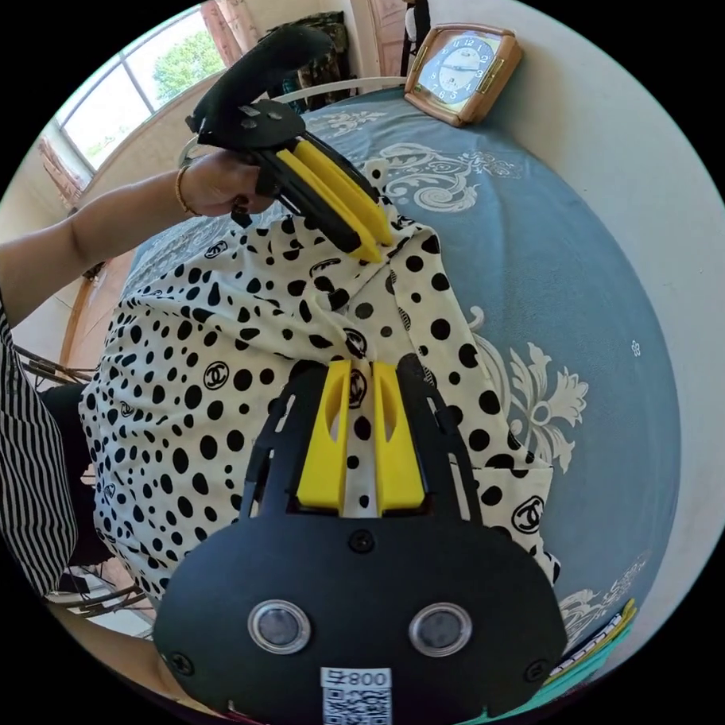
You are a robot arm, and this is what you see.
Can you estimate how far the spot at x=541, y=502 is from the short sleeve at x=217, y=339? Roughly is fine. Say it as you would aloud.
=> Thirty-seven centimetres
I'm trying to tell which is farther from the camera, the spot at x=313, y=545 or the spot at x=222, y=387.
=> The spot at x=222, y=387
Give the depth of the short sleeve at x=217, y=339 relative to the camera. Roughly is fine. Say it as you would aloud.
=> Twenty-three centimetres
is the spot at x=541, y=502 closer than 30 centimetres to the camera
=> Yep
How far away from the viewer does the spot at x=314, y=278 sit? Roughly is fine. Say it as you would aloud.
=> Twenty-three centimetres
Compared to the spot at x=418, y=349, how much farther from the lens is the spot at x=310, y=237? Roughly is fine. Say it as you would aloud.
=> Three centimetres
Say the depth of the spot at x=168, y=335. Roughly is fine. Say it as you would aloud.
=> Twenty-five centimetres
